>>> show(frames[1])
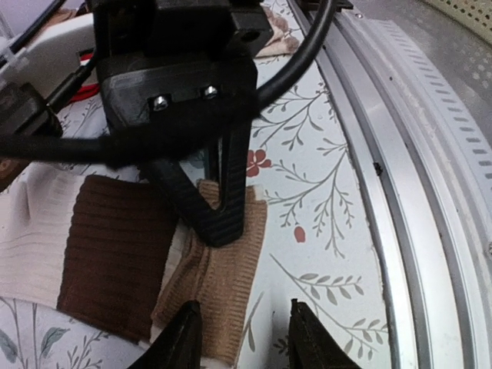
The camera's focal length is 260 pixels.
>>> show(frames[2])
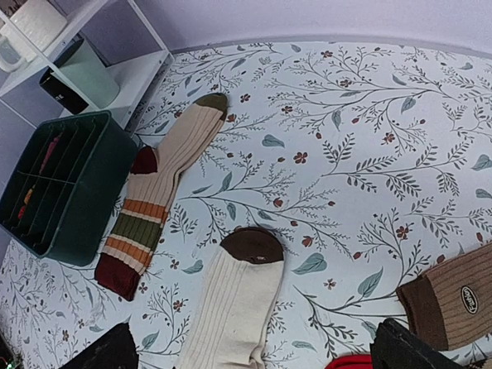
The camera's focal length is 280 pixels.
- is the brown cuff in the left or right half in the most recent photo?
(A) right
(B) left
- (A)
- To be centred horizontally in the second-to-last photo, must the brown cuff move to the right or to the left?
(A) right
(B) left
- (A)
